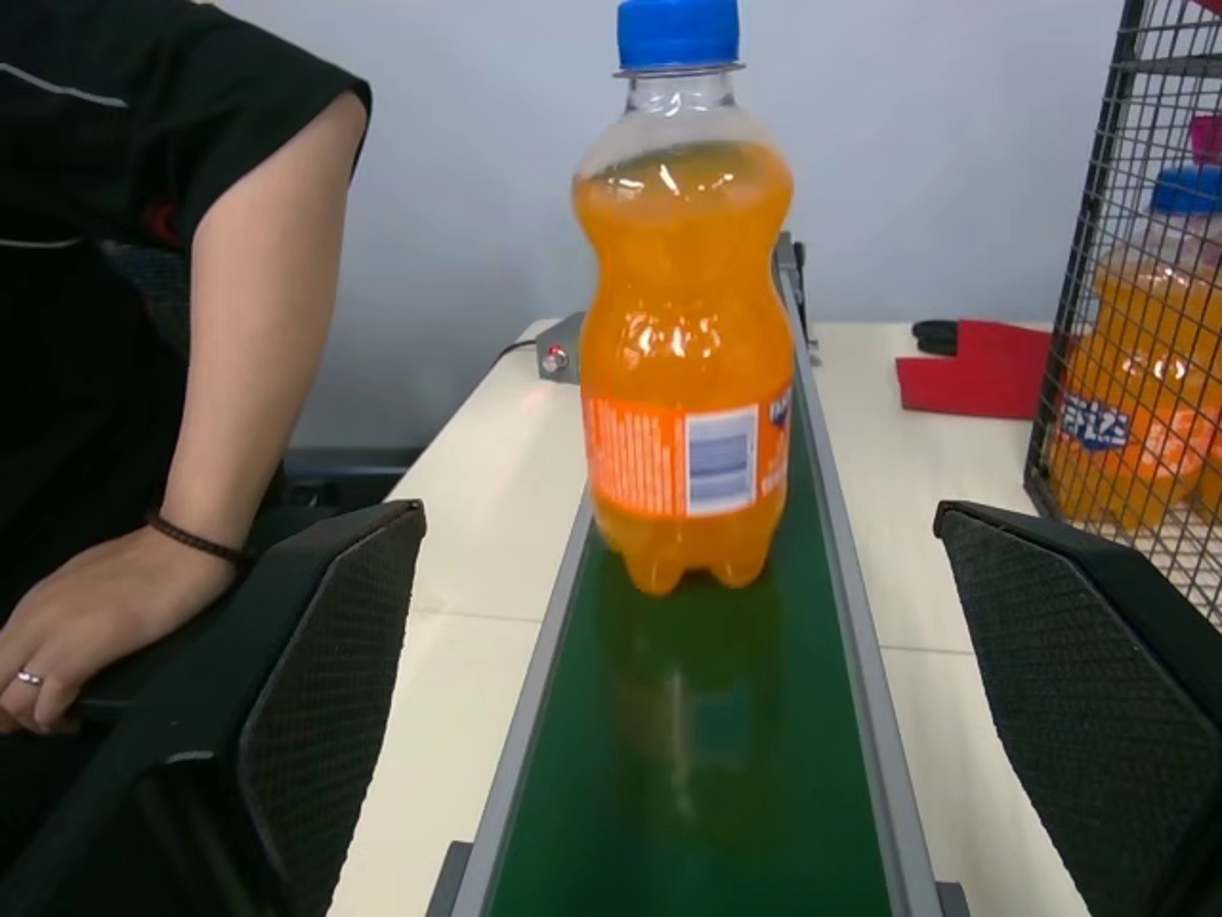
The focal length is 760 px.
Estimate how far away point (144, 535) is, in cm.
44.9
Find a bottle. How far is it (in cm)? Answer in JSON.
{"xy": [684, 190], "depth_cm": 18.7}
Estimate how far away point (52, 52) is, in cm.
39.2
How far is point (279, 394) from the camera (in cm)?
46.0
